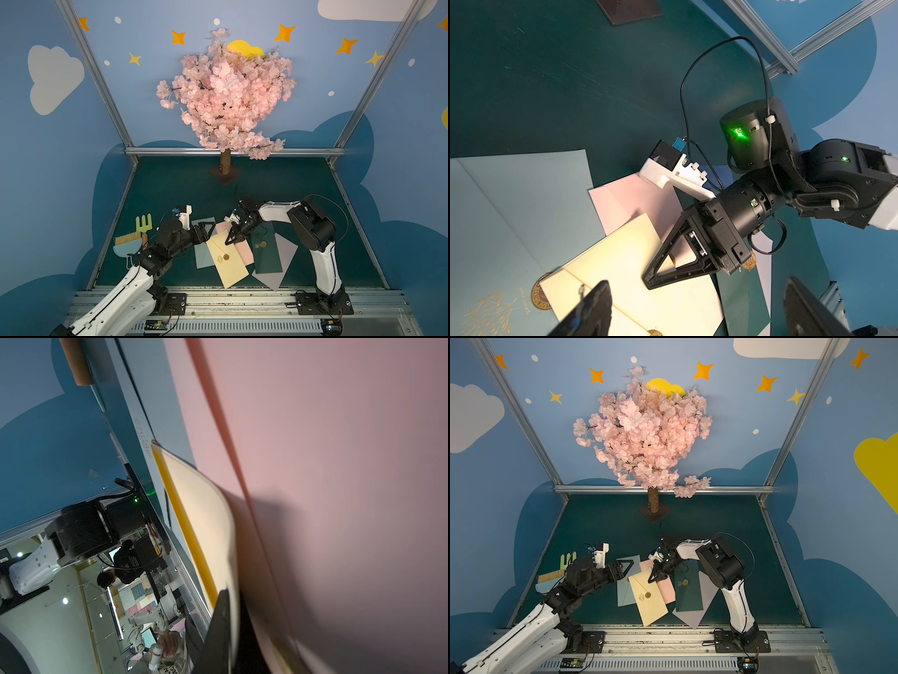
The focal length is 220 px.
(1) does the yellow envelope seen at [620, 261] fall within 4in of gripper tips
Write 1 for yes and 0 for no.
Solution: 0
